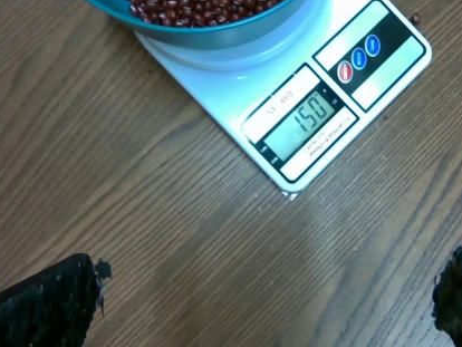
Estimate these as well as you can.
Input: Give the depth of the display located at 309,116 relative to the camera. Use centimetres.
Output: Roughly 25.5 centimeters.
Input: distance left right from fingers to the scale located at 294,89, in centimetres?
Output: Right: 1.4 centimeters.
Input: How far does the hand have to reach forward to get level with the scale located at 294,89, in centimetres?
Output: Roughly 17.6 centimeters.
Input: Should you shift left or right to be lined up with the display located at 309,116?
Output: Right.
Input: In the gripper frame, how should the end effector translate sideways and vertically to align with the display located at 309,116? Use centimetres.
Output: Right: 2.5 centimeters / down: 2.1 centimeters.
